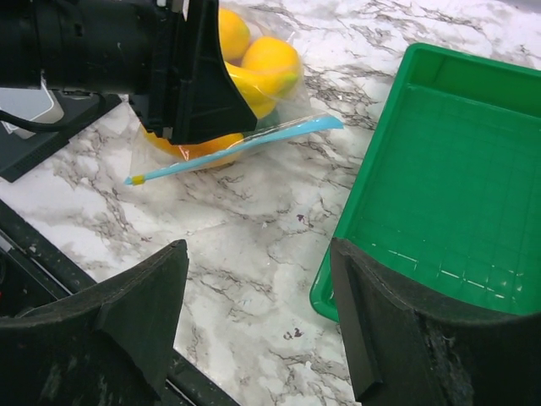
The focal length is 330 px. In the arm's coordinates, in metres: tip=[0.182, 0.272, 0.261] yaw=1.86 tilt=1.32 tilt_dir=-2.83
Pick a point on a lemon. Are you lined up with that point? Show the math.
Lemon: at (233, 30)
Where the gripper would land, going straight down: (290, 318)
Gap right in the image ≈ -0.048 m
Gap up in the image ≈ 0.299 m
Image right, in the arm's axes = (cos(yaw), sin(yaw)) = (cos(1.86), sin(1.86)) = (-0.285, 0.958)
Image up, in the arm's axes = (-sin(yaw), cos(yaw)) = (-0.958, -0.285)
Move = gap right × image right + gap up × image up = -0.048 × (-0.285, 0.958) + 0.299 × (-0.958, -0.285) = (-0.273, -0.131) m
Target = tip + move = (0.182, 0.272) + (-0.273, -0.131) = (-0.091, 0.141) m
Distance to move = √((-0.273)² + (-0.131)²) = 0.303 m
Lined up (within 0.02 m)? 0.303 ≥ 0.02, so no
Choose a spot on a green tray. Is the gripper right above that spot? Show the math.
Green tray: at (442, 207)
Where the gripper would land, going straight down: (290, 318)
Gap right in the image ≈ 0.190 m
Gap up in the image ≈ 0.123 m
Image right, in the arm's axes = (cos(yaw), sin(yaw)) = (cos(1.86), sin(1.86)) = (-0.285, 0.958)
Image up, in the arm's axes = (-sin(yaw), cos(yaw)) = (-0.958, -0.285)
Move = gap right × image right + gap up × image up = 0.190 × (-0.285, 0.958) + 0.123 × (-0.958, -0.285) = (-0.172, 0.147) m
Target = tip + move = (0.182, 0.272) + (-0.172, 0.147) = (0.010, 0.419) m
Distance to move = √((-0.172)² + 0.147²) = 0.226 m
Lined up (within 0.02 m)? 0.226 ≥ 0.02, so no
